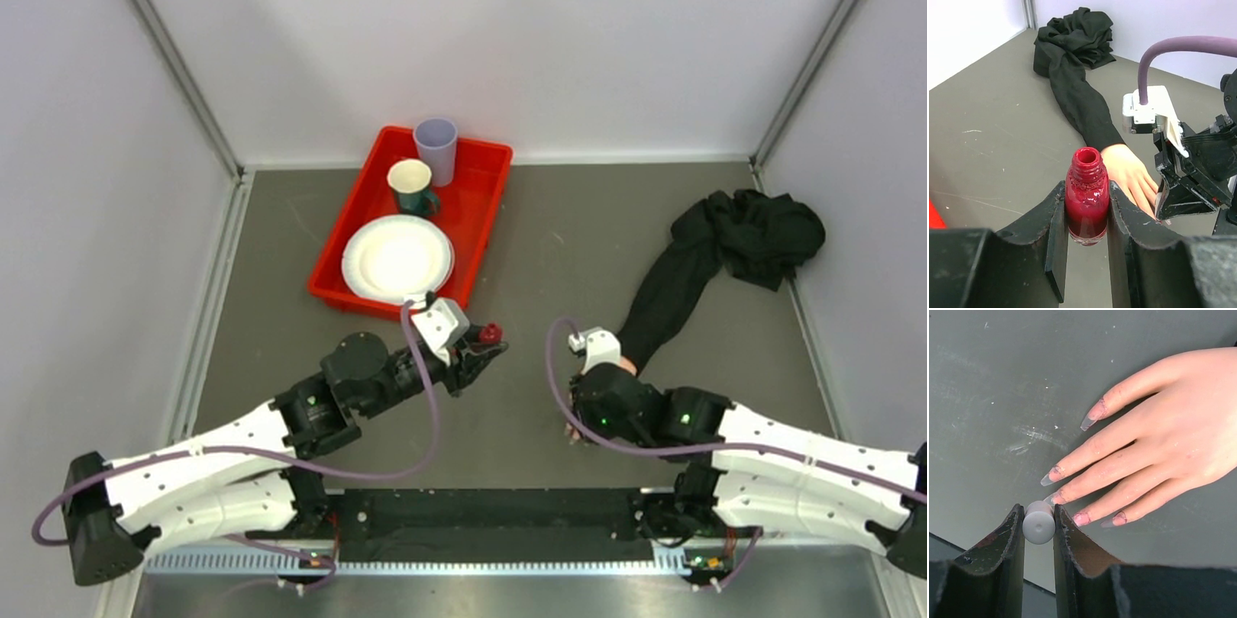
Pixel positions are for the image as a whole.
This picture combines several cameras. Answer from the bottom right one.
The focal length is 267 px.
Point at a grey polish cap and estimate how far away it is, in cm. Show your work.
Pixel: (1039, 522)
Edges: (1023, 522), (1054, 522)
Size in pixels = 1054 - 1023 = 31 px
True size ~ 1.4 cm
Depth = focal length * true size / size in pixels = 267 * 1.4 / 31 = 12.1 cm
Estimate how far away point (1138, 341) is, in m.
0.19
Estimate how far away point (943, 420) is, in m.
0.22
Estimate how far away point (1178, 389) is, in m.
0.16
